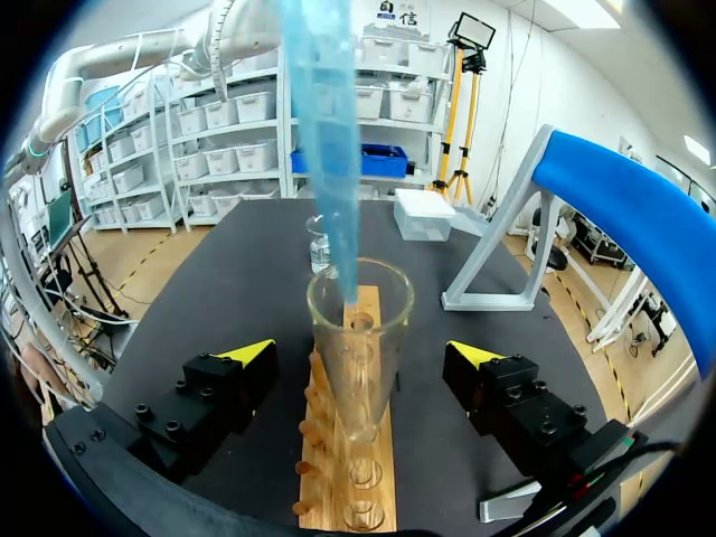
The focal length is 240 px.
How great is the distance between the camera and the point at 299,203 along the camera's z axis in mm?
608

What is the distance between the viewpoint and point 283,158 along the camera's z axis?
5.229 ft

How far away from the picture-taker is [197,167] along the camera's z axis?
159.0 centimetres

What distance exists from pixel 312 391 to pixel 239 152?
1896mm

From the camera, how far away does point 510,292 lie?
0.350 m

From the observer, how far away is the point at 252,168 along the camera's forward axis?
1648mm

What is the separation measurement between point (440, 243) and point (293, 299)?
0.309 metres

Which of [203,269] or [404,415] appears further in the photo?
[203,269]

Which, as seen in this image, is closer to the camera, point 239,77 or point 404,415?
point 404,415

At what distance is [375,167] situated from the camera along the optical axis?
1.559 m

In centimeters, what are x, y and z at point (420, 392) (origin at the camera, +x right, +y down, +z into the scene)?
(6.1, 13.9, 21.7)

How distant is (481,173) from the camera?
210.8 centimetres

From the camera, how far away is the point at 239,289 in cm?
33.0

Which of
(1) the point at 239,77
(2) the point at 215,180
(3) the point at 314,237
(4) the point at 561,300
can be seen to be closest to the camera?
(3) the point at 314,237

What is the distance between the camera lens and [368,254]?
423 millimetres

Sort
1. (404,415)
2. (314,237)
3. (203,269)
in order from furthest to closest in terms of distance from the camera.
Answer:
(203,269) → (314,237) → (404,415)

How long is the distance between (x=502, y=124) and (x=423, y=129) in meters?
1.138

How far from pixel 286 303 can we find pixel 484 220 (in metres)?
0.445

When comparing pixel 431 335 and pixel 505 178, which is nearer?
pixel 431 335

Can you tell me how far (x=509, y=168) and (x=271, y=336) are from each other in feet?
8.859

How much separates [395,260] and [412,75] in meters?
1.639

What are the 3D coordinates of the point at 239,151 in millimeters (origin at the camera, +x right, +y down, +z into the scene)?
(-963, -857, 1531)

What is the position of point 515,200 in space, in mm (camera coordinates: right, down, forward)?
(170, -67, 218)
